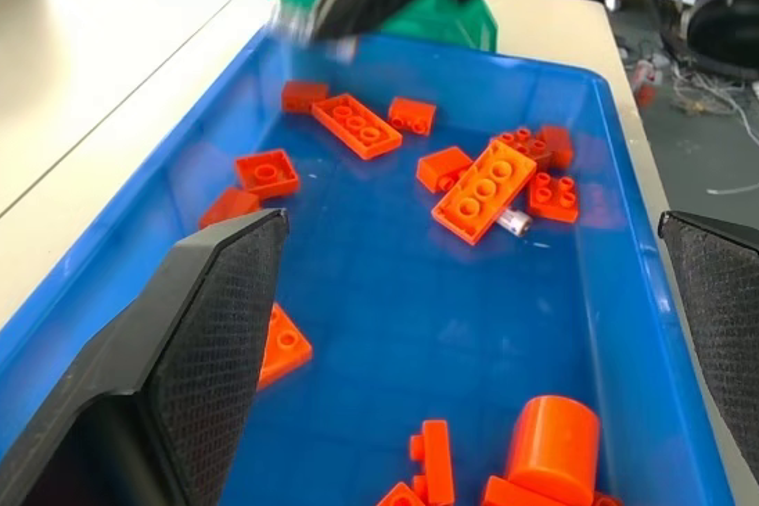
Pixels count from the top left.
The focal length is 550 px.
Question: Checking: how far is the orange brick near x=488, y=187 from my camera right now?
1) 12in
2) 23in
Answer: 1) 12in

Question: Would a 0.6in slot accommodate the orange brick near x=488, y=187 widthwise?
1) No
2) Yes
Answer: 1) No

